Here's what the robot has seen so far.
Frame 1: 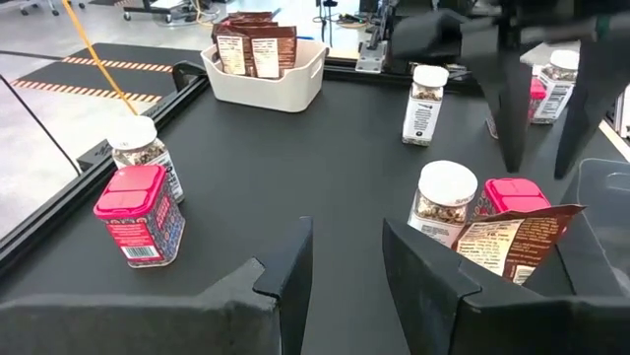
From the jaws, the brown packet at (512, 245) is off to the right as seen in the photo.
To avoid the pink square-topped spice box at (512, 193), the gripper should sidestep left.
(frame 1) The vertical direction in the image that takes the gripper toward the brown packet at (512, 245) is down.
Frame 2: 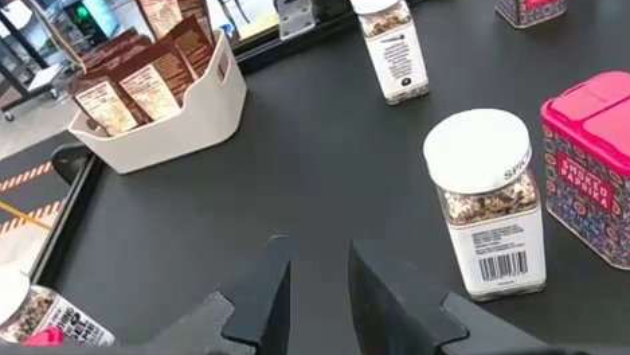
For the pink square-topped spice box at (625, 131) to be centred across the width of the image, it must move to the left.
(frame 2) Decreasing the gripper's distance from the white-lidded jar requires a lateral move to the right.
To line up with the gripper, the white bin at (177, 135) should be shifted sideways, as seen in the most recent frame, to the right.
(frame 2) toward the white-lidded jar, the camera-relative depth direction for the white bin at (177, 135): closer
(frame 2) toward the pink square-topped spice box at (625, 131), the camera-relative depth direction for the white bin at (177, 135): closer
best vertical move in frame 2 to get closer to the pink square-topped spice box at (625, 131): up
